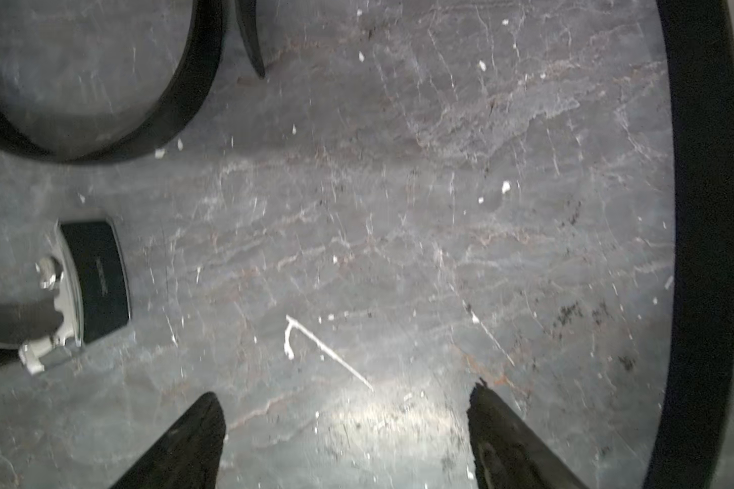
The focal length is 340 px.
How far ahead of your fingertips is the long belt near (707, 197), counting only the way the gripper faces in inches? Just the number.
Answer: 4.4
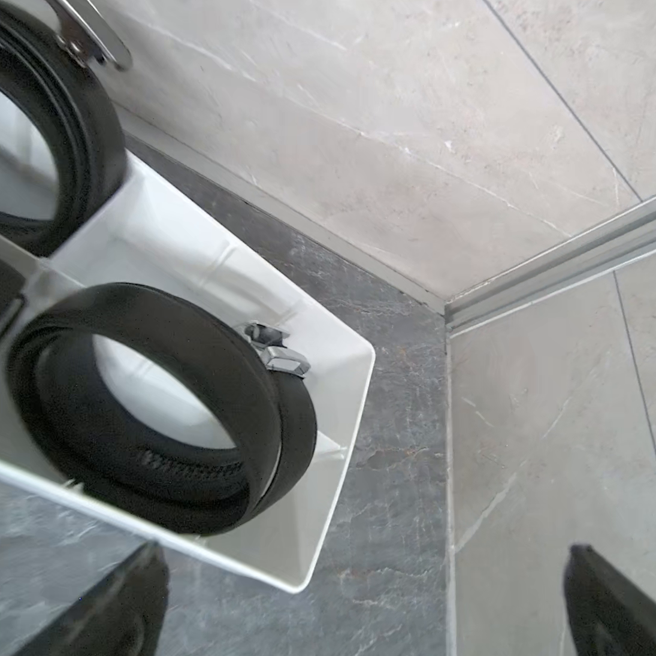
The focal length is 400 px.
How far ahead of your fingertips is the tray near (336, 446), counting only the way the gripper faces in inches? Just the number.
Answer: 5.7
